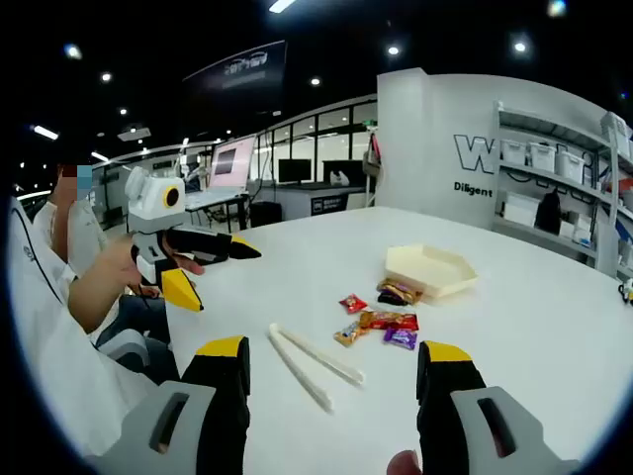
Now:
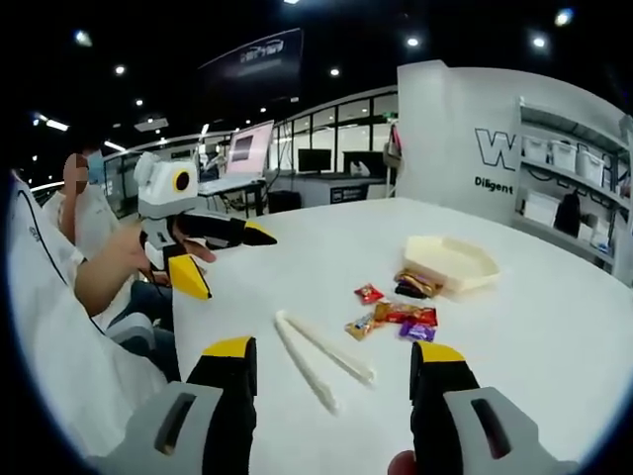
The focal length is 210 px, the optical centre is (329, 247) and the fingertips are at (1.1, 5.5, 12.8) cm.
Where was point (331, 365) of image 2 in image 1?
[324, 371]
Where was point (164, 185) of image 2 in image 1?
[155, 201]
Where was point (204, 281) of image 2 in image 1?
[196, 294]
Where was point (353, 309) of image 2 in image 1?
[339, 318]
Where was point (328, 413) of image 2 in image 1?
[325, 414]
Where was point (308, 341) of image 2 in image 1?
[301, 351]
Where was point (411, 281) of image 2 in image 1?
[393, 290]
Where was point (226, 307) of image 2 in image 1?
[218, 319]
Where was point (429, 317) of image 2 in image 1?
[411, 322]
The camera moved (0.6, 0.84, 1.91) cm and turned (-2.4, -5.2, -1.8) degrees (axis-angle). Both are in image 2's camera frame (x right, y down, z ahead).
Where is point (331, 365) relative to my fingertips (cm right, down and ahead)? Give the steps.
Same point in image 1: (324, 371)
Lens distortion: too large to triangulate
Depth by eye ≈ 18.8 cm
Right of the camera ≈ 0.2 cm
Down from the camera ≈ 11.8 cm
From the fingertips = (right, down, depth) - fingertips = (0.2, 11.8, 18.8) - (1.1, 5.5, 12.8) = (-0.9, 6.3, 6.0) cm
Between the fingers? no
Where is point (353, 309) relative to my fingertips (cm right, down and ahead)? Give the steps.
Same point in image 1: (339, 318)
Lens distortion: small
Corrected for the turn = (339, 318) rotated by (2.4, 5.2, 1.8) degrees = (356, 309)
Parallax in x = 356 - 353 = 3 px, too small to triangulate
Depth by eye ≈ 27.2 cm
Right of the camera ≈ 3.3 cm
Down from the camera ≈ 8.2 cm
From the fingertips = (right, down, depth) - fingertips = (3.3, 8.2, 27.2) - (1.1, 5.5, 12.8) = (2.2, 2.7, 14.4) cm
Between the fingers? no
